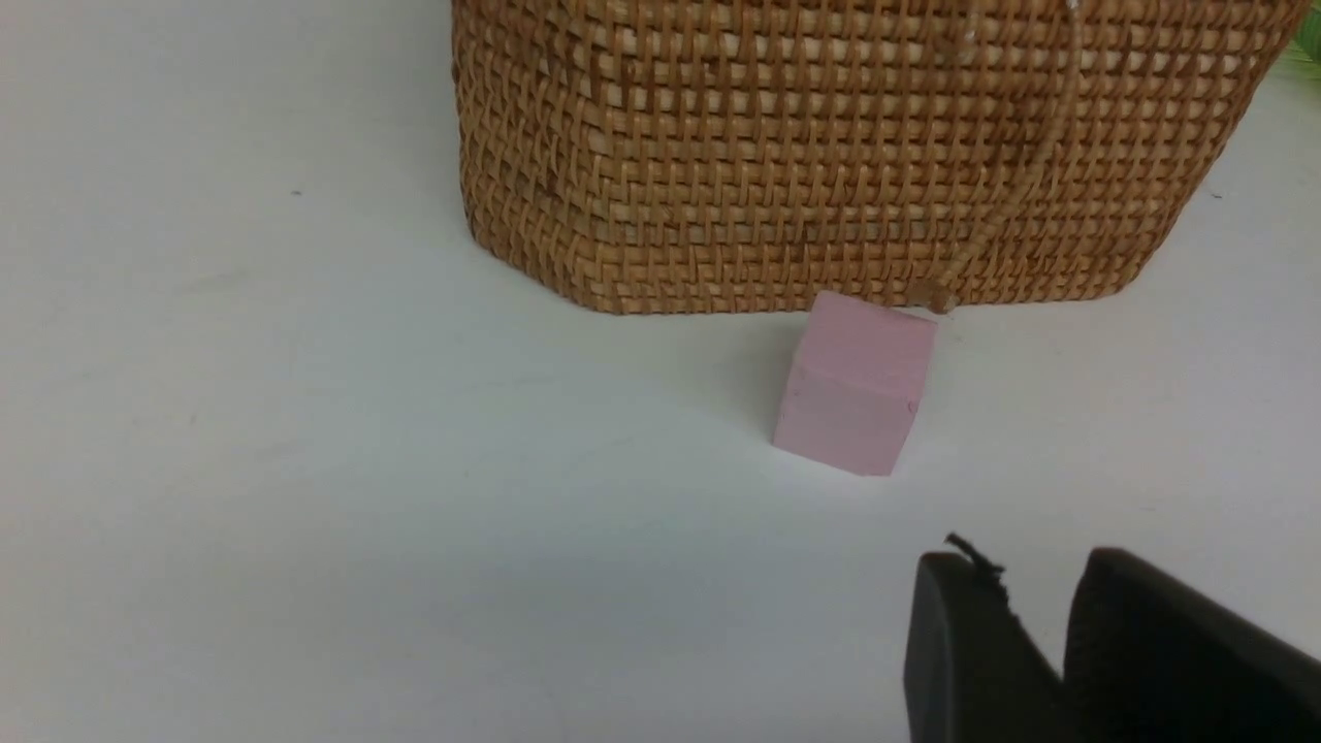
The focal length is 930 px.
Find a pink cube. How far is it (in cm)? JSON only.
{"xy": [864, 347], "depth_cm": 25.2}
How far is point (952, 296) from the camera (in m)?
0.312
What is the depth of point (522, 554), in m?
0.237
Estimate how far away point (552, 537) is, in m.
0.241
